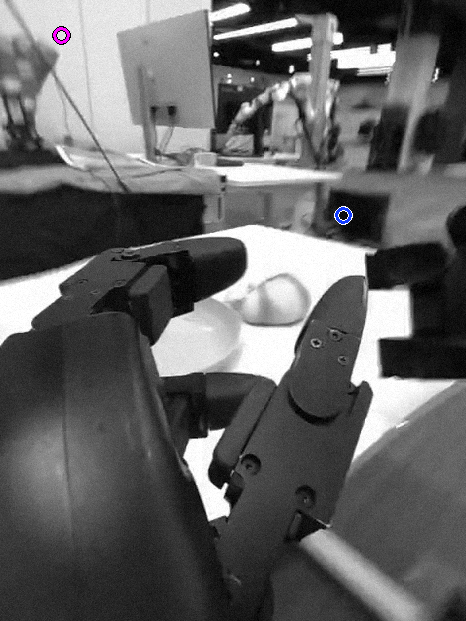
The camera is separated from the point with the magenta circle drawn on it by 1.94 metres.
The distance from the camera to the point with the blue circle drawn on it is 2.58 metres.
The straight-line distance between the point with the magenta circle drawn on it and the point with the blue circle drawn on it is 1.92 metres.
